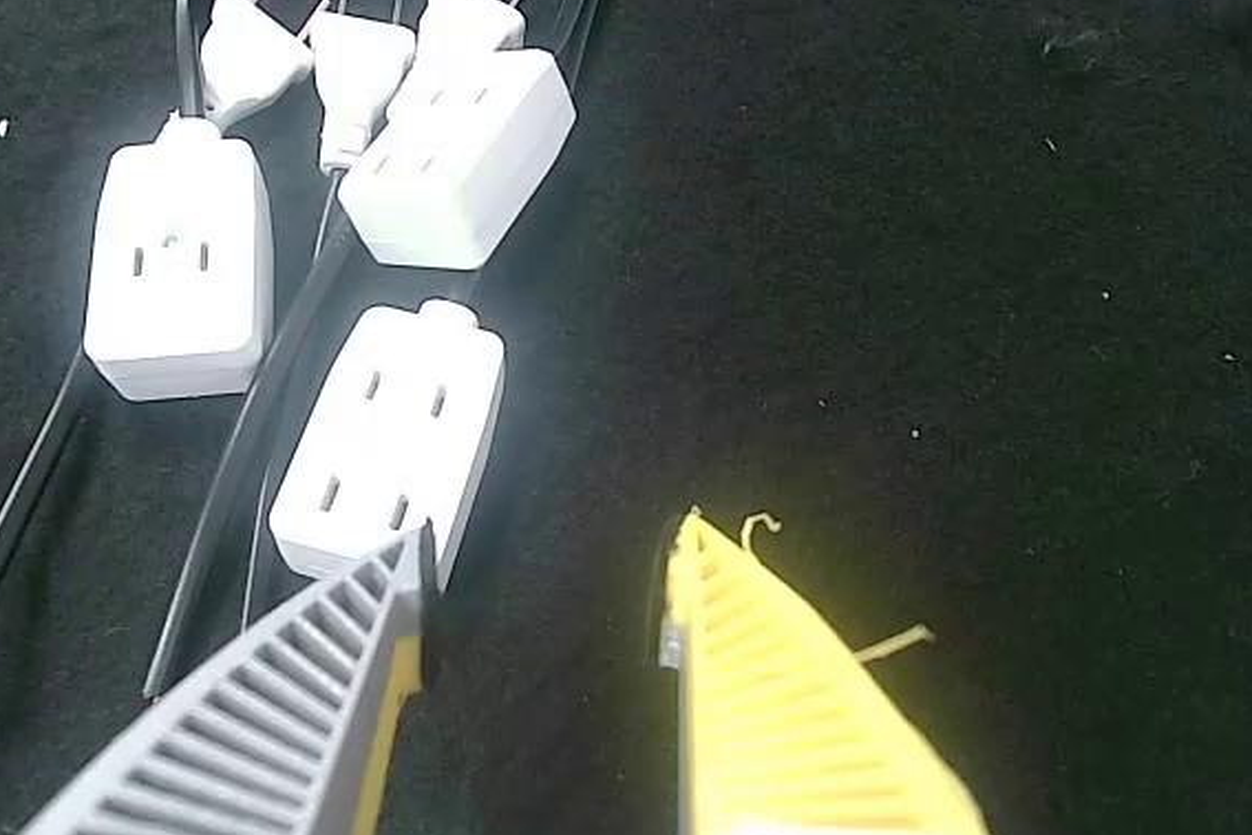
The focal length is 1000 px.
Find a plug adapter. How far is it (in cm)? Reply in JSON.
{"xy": [394, 445], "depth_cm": 16.6}
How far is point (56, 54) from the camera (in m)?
0.237
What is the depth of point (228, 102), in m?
0.221
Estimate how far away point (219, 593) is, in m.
0.176
